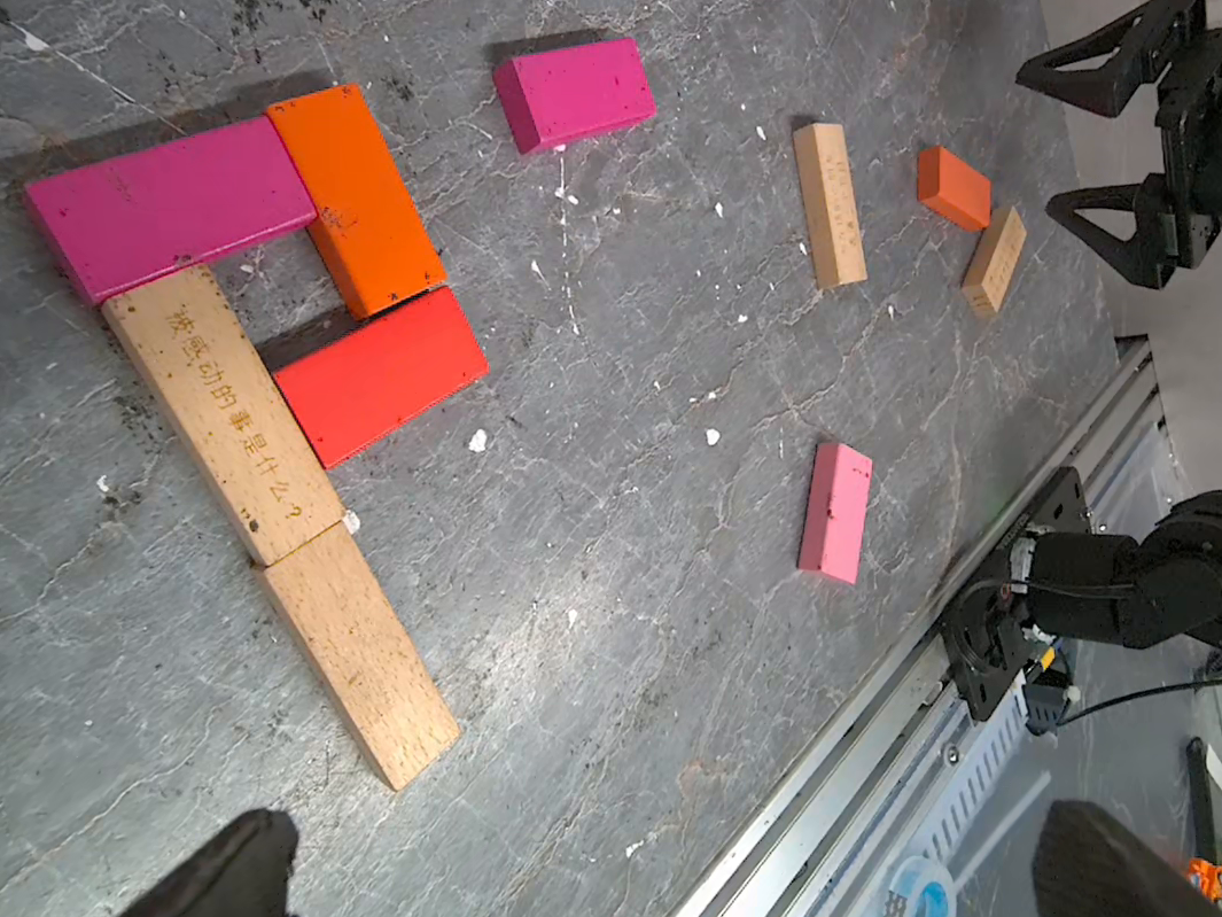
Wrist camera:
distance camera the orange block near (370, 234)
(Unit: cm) 23.2 cm.
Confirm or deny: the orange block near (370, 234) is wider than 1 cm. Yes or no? Yes
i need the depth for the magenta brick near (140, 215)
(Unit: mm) Somewhere near 194 mm.
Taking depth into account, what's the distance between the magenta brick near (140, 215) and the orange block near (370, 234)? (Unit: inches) About 2.3 in apart.
